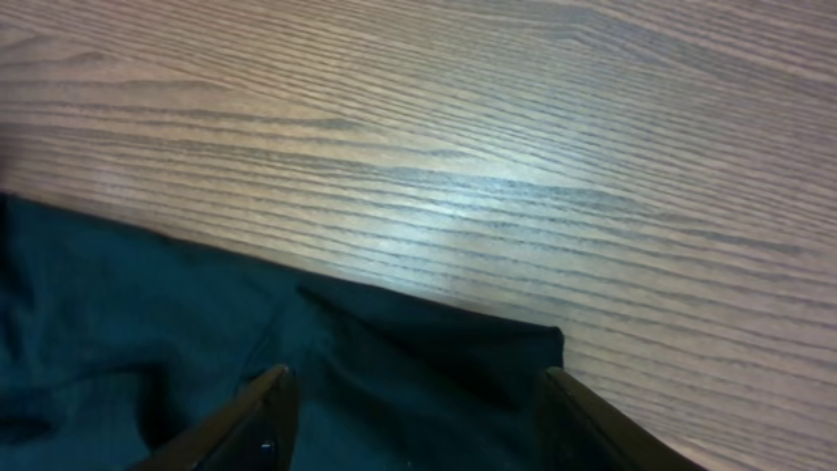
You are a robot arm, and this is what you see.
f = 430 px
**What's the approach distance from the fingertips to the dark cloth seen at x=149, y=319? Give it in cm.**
Roughly 15.2 cm ahead of the tips.

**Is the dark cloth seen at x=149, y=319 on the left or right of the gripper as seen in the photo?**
That's left.

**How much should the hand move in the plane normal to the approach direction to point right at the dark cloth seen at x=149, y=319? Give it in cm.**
You'd move 17.2 cm left and 9.3 cm down.

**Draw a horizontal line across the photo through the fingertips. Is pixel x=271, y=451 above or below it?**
In the photo, pixel x=271, y=451 is below the fingertips.

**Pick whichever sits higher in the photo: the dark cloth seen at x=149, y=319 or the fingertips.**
The dark cloth seen at x=149, y=319 is higher in the photo.

